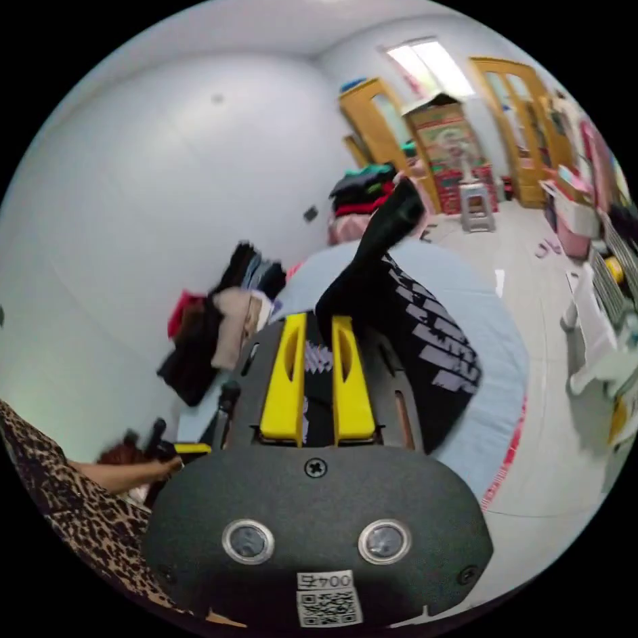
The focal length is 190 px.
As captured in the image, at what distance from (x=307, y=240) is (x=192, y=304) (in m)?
1.156

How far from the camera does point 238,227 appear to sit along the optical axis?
1.190 metres

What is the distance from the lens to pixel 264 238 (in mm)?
1350

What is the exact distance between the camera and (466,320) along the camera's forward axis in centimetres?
36.2

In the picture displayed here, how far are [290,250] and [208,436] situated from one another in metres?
1.417

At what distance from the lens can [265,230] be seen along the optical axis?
4.405 feet

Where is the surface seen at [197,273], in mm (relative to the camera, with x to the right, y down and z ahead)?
(-778, -294, 1046)

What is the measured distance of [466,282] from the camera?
16.63 inches

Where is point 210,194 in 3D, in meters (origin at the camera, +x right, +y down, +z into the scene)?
(-0.733, -0.858, 1.001)

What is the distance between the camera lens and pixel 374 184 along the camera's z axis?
1.372 metres

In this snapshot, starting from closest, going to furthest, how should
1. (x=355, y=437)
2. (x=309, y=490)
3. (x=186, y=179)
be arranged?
(x=309, y=490), (x=355, y=437), (x=186, y=179)

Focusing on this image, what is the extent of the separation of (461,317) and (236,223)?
4.597ft

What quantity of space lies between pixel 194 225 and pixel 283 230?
70.3 cm

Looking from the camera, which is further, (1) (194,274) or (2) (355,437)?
(1) (194,274)

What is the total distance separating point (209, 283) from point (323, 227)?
3.924ft

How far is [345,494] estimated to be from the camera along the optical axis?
0.121ft

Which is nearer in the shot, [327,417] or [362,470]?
[362,470]

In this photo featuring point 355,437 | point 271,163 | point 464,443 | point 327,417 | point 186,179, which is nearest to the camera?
point 355,437

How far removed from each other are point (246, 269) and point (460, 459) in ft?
3.518

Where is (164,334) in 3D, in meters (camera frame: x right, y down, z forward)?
(-0.956, 0.090, 0.930)

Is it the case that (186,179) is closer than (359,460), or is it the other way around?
(359,460)

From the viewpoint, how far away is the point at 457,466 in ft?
0.677

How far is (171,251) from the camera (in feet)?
2.968
